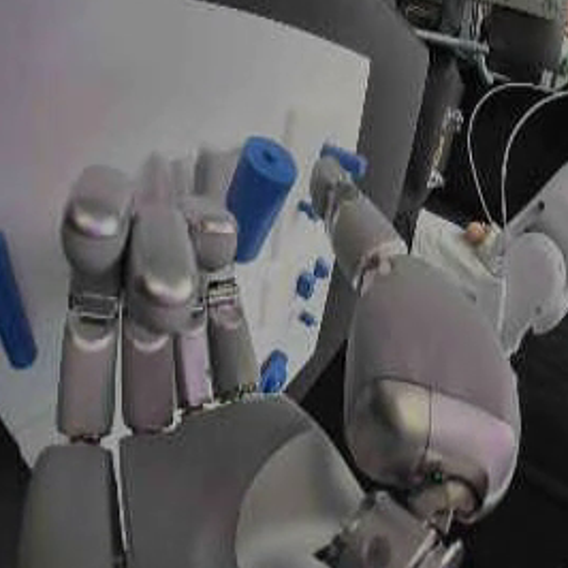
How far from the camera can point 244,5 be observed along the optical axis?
0.423ft

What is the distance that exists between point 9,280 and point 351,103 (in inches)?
11.99

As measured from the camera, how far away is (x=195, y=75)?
0.403 feet

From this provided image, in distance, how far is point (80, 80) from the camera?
0.266ft

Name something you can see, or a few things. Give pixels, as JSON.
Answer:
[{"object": "short blue cylinder", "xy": [261, 193]}]

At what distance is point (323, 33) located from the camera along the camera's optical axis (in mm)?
195

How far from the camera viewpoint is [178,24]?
0.339ft

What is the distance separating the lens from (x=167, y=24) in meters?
0.099

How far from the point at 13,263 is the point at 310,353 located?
16.94 inches

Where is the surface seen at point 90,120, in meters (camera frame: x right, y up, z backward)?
(-0.079, 0.052, -0.092)

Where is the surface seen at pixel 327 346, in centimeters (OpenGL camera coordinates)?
(8.6, -10.0, -56.1)

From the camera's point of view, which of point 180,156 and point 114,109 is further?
point 180,156

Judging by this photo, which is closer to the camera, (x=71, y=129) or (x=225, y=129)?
(x=71, y=129)

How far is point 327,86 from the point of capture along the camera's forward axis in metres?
0.223

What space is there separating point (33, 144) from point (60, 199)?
2.3 cm

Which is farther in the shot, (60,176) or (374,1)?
(374,1)

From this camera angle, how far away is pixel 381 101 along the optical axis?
349 mm

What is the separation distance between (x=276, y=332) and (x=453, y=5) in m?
1.753
